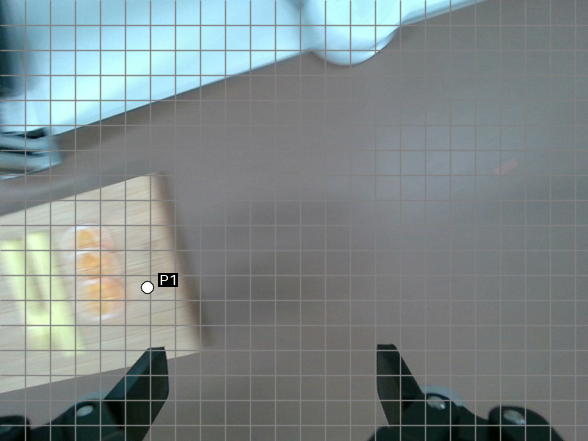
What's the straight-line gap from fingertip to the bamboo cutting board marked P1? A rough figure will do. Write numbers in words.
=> thirty-five centimetres
